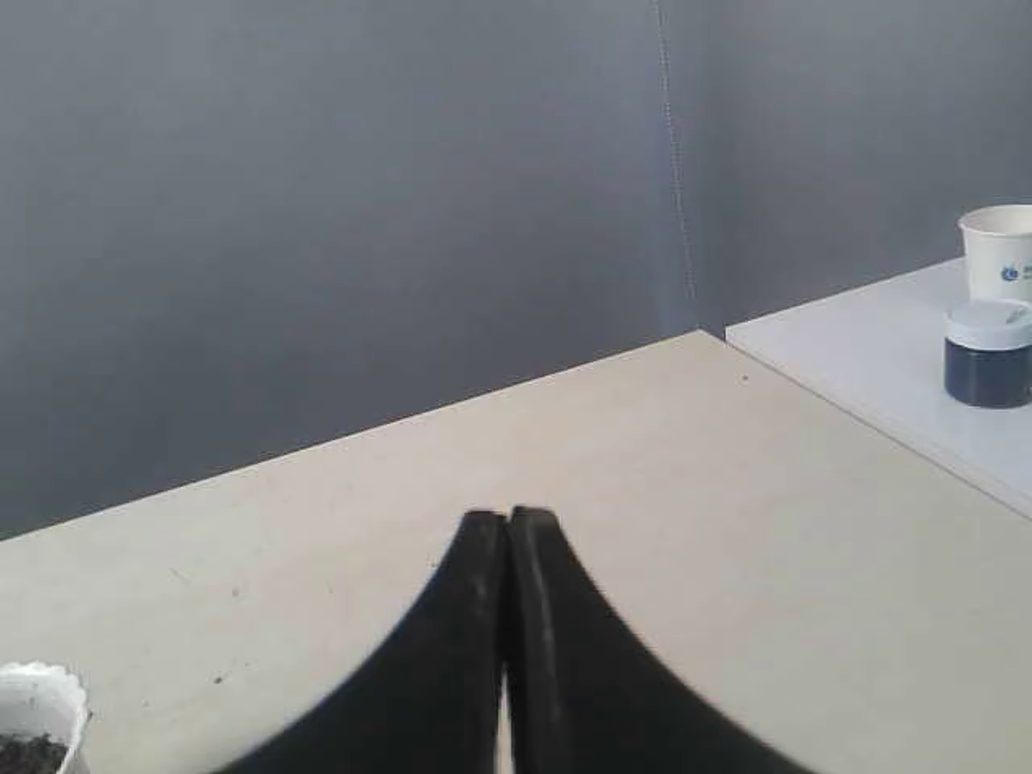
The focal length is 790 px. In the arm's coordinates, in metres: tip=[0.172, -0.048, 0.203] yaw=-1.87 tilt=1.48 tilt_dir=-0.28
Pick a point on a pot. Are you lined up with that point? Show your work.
Pot: at (36, 711)
Where the gripper would land if lowered straight down: below the image
Gap right in the image ≈ -0.247 m
Gap up in the image ≈ 0.158 m
Image right, in the arm's axes = (cos(yaw), sin(yaw)) = (cos(-1.87), sin(-1.87)) = (-0.295, -0.956)
Image up, in the arm's axes = (-sin(yaw), cos(yaw)) = (0.956, -0.295)
Move = gap right × image right + gap up × image up = -0.247 × (-0.295, -0.956) + 0.158 × (0.956, -0.295) = (0.224, 0.190) m
New position = tip + move = (0.172, -0.048) + (0.224, 0.190) = (0.396, 0.142) m
Distance to move = √(0.224² + 0.190²) = 0.294 m
Lined up (within 0.02 m)? 0.294 ≥ 0.02, so no
